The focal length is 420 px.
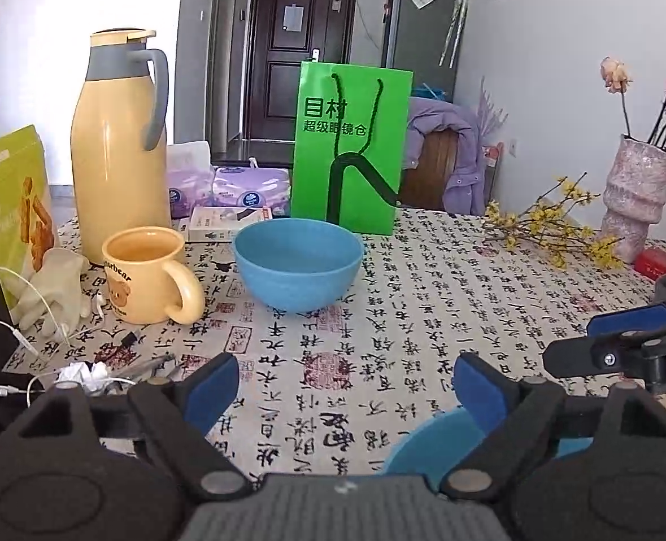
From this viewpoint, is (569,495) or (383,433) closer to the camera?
(569,495)

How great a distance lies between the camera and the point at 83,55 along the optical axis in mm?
2277

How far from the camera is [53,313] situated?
0.39m

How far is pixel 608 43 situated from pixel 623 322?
1.48m

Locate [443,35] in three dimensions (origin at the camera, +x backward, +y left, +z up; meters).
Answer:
(-2.707, -0.811, 1.740)

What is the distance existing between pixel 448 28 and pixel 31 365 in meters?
3.22

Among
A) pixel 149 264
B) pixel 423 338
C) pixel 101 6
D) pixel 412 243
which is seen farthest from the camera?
pixel 101 6

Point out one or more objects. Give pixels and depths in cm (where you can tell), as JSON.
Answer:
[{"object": "stacked blue bowls", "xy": [429, 441], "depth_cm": 22.5}, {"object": "lone blue bowl", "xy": [297, 264]}, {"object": "yellow mug", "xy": [147, 275], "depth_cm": 39.7}, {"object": "vase", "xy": [635, 196], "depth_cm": 62.8}]

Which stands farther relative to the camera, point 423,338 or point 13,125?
point 13,125

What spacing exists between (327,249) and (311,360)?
0.544 feet

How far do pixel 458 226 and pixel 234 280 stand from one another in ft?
1.45

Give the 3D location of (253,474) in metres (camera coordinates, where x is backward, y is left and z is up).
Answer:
(-0.281, 0.059, -0.150)

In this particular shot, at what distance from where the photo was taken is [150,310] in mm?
415

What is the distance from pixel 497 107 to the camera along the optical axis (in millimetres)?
2136

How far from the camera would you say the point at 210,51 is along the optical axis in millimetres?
3228

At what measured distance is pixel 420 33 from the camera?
107.14 inches

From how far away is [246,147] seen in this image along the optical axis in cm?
424.5

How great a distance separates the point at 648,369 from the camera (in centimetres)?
13.2
